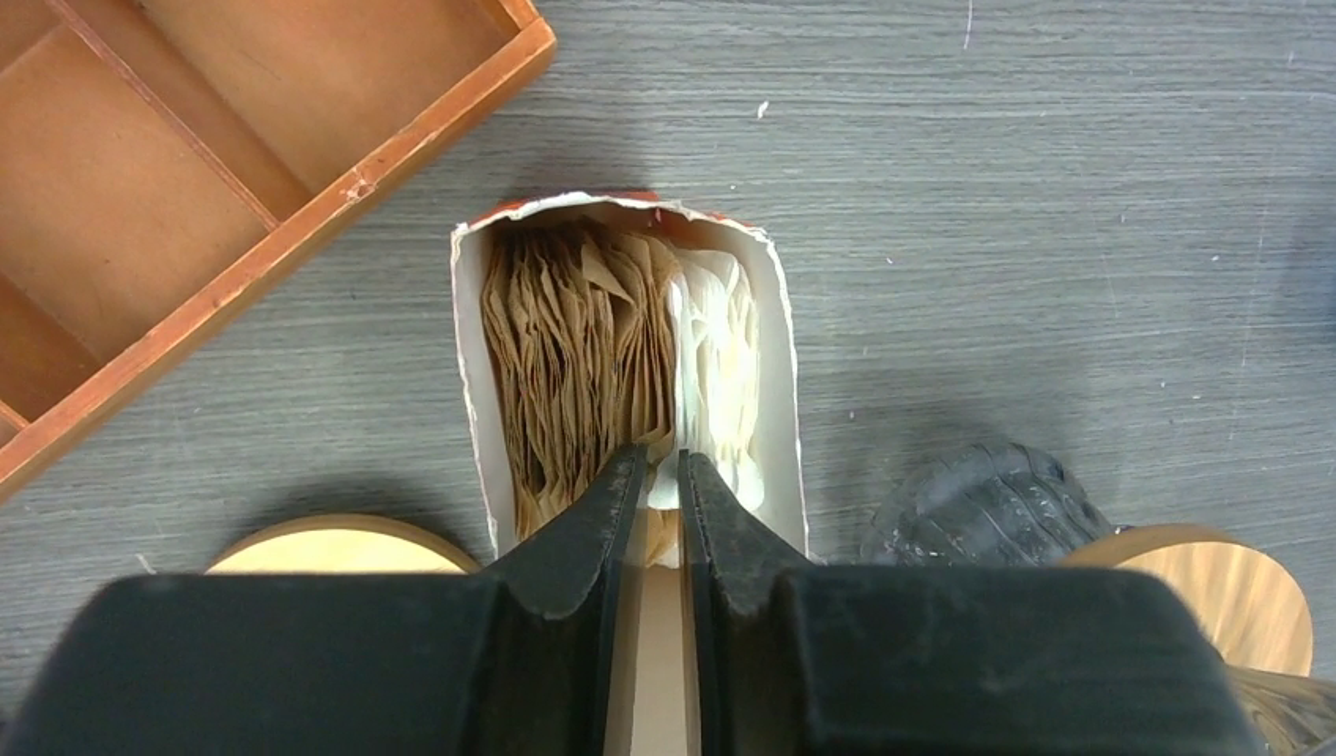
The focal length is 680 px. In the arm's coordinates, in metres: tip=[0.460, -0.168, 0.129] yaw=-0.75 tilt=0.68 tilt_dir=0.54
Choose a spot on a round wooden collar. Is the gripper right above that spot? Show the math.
Round wooden collar: at (1240, 591)
Where the gripper would land: (597, 366)
Offset right in the picture ≈ 0.178 m
Offset up in the picture ≈ -0.054 m
Picture right, in the arm's axes = (cos(yaw), sin(yaw)) = (cos(-0.75), sin(-0.75)) = (0.732, -0.682)
Picture up, in the arm's axes = (-sin(yaw), cos(yaw)) = (0.682, 0.732)
Move = offset right × picture right + offset up × picture up = 0.178 × (0.732, -0.682) + (-0.054) × (0.682, 0.732) = (0.093, -0.161) m
Target = tip + move = (0.460, -0.168) + (0.093, -0.161) = (0.553, -0.329) m
Length of the move = √(0.093² + (-0.161)²) = 0.186 m
Lined up (within 0.02 m)? 0.186 ≥ 0.02, so no
